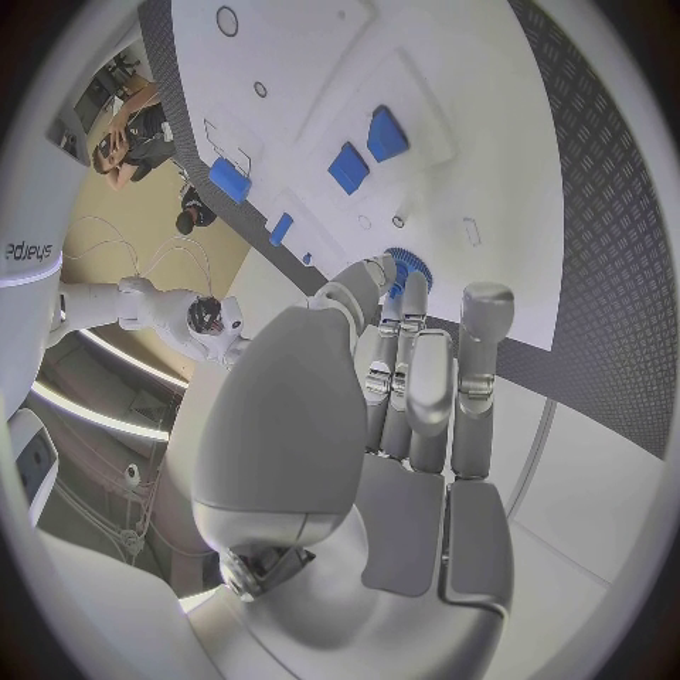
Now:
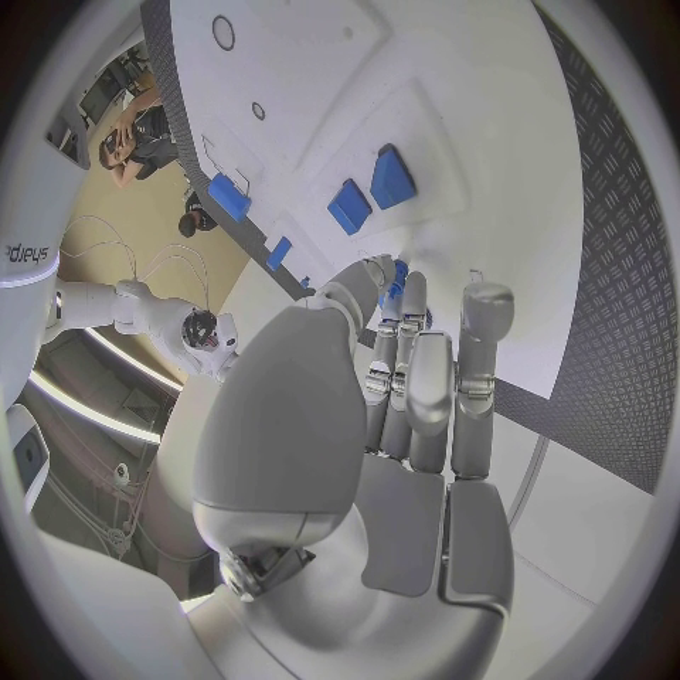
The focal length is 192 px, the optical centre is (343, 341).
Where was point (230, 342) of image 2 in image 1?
[235, 324]
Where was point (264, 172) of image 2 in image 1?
[264, 149]
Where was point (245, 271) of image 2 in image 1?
[247, 259]
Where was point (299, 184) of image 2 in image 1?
[299, 156]
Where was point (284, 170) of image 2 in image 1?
[284, 144]
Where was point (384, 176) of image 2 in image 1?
[379, 133]
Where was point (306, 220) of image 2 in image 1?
[307, 192]
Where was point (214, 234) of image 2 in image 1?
[213, 227]
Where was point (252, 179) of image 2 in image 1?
[254, 157]
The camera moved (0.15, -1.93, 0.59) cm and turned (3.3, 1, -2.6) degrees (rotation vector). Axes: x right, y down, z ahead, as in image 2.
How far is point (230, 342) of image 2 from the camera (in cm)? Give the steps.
In image 1: (235, 324)
Lens distortion: too large to triangulate
Depth ≈ 31.9 cm
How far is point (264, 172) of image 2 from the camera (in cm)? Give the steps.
In image 1: (264, 149)
Lens distortion: too large to triangulate
Depth ≈ 15.3 cm
